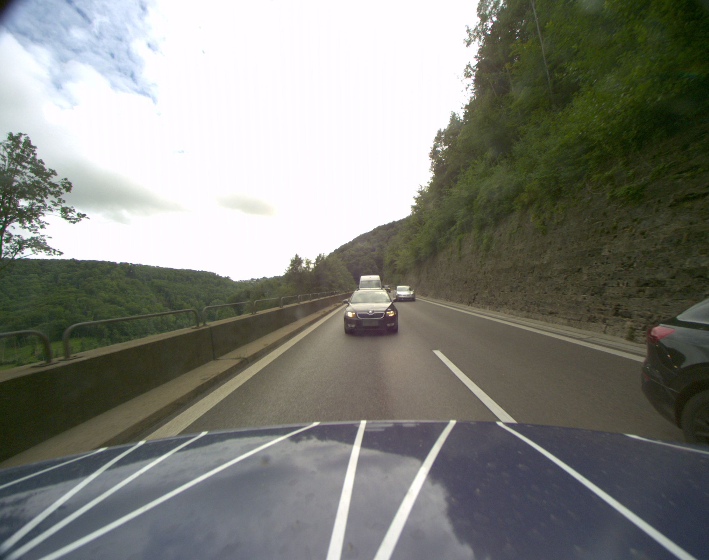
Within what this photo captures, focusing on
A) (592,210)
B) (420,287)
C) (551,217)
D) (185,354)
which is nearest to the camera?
(185,354)

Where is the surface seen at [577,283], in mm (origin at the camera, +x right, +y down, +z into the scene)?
(6782, 116, 7770)

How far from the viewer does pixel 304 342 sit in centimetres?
822

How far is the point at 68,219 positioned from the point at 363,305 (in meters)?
26.6

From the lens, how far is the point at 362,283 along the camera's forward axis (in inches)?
936

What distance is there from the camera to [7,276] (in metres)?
17.8

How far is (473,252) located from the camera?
1725 cm

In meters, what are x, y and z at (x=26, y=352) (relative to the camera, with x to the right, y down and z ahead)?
(-3.35, 0.75, 2.83)

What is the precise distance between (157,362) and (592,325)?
234 inches

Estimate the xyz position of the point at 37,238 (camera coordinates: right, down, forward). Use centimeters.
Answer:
(-2173, -282, 1920)

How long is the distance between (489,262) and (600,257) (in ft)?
23.7

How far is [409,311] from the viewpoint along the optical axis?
15907 millimetres

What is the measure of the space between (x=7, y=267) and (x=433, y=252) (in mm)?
33127

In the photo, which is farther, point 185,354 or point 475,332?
point 475,332

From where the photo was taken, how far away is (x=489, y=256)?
48.0 feet

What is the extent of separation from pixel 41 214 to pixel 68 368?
26897 mm

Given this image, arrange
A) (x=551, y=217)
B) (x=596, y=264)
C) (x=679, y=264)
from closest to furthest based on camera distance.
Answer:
(x=679, y=264)
(x=596, y=264)
(x=551, y=217)

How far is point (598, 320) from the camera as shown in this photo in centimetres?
288

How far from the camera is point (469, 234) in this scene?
19.0 meters

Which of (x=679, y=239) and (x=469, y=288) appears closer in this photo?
(x=679, y=239)

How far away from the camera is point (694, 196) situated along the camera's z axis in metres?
5.23

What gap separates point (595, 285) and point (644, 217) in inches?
77.2

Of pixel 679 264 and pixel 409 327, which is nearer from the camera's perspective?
pixel 679 264
